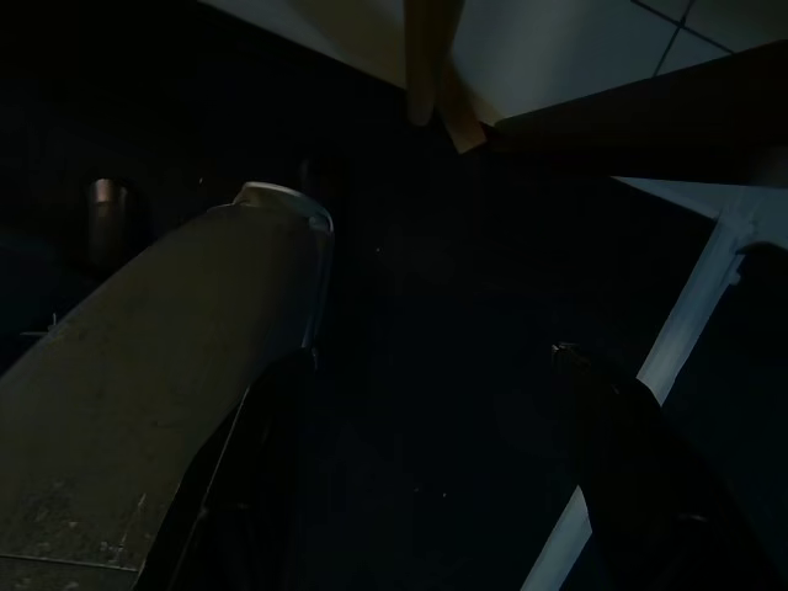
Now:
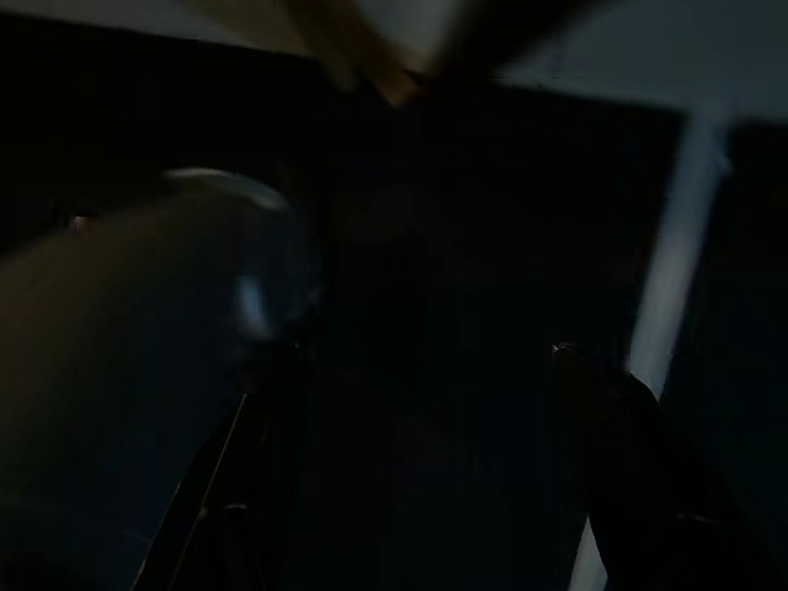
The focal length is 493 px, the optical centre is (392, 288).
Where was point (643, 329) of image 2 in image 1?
hidden
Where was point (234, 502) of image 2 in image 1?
on the gripper
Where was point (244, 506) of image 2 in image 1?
on the gripper
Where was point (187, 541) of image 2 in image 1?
on the gripper
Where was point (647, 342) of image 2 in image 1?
hidden
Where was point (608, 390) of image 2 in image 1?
on the gripper
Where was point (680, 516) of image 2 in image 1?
on the gripper
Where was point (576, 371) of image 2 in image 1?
on the gripper
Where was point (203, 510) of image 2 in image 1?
on the gripper
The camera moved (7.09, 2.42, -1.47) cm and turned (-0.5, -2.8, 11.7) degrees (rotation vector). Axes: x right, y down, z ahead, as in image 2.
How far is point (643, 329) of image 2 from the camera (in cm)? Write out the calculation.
In image 1: hidden, so can't triangulate
Estimated depth ≈ 63.8 cm
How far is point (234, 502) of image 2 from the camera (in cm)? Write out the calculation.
In image 1: it moves with the camera, so can't triangulate
Estimated depth ≈ 6.8 cm
